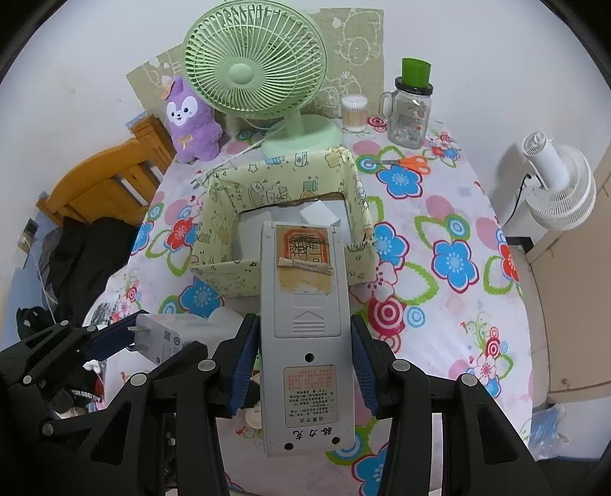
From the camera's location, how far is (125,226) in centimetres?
77.1

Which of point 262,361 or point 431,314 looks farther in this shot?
point 431,314

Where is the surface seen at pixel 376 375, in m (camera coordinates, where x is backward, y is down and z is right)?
(-0.072, 0.040, 0.025)

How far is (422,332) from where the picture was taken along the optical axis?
0.841 ft

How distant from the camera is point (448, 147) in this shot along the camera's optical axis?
398 millimetres

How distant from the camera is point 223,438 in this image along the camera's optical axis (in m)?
0.228

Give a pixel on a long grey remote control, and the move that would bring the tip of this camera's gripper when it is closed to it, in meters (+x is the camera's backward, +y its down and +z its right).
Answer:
(305, 332), offset (0.025, -0.004, 0.000)

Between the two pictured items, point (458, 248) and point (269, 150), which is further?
point (269, 150)

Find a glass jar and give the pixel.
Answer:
(410, 114)

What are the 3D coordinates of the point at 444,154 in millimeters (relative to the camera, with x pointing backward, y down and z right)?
(-390, -223, 294)

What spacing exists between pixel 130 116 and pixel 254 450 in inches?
30.98

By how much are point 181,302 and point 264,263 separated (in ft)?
0.925

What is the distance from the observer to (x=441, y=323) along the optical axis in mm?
256

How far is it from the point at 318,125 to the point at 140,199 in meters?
0.695

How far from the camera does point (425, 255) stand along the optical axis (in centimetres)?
30.1

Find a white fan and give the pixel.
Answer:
[559,185]

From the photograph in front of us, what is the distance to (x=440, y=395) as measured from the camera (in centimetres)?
6.3

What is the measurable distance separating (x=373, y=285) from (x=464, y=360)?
16.2 cm

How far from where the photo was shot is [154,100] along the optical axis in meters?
0.400

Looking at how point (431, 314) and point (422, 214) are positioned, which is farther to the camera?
point (422, 214)
